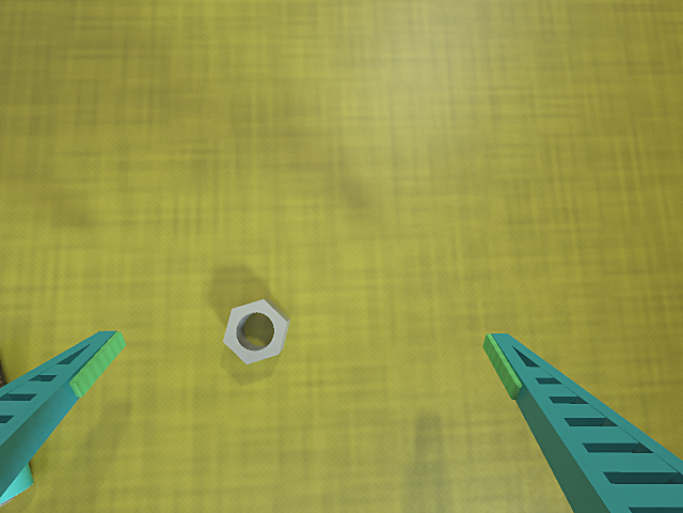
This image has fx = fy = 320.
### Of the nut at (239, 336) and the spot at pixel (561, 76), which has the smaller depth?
The nut at (239, 336)

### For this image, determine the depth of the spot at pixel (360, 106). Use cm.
13 centimeters

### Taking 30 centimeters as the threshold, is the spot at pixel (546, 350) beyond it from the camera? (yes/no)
No

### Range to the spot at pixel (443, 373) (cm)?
12 centimeters

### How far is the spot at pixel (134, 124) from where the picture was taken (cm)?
12 centimeters

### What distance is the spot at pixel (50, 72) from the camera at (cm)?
13 centimeters

